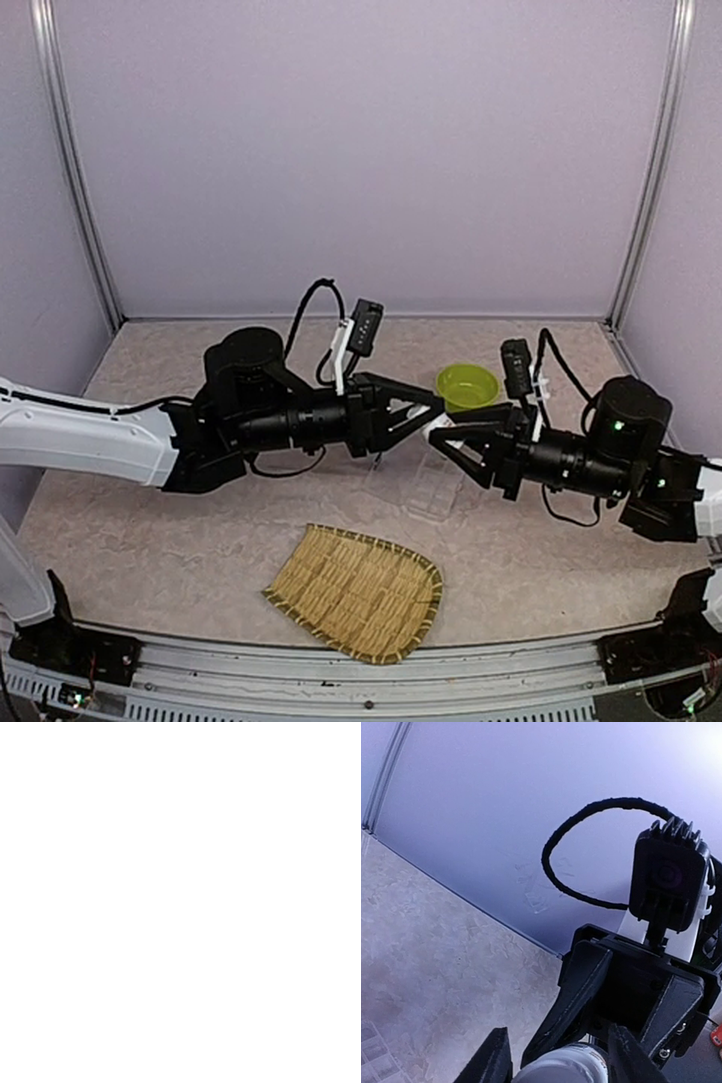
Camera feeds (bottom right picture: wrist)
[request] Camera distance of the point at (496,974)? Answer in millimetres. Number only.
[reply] 487
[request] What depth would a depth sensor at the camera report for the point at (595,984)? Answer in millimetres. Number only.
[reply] 143
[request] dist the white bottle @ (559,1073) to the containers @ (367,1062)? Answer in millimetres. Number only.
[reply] 297
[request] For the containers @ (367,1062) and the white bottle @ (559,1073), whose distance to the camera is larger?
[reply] containers
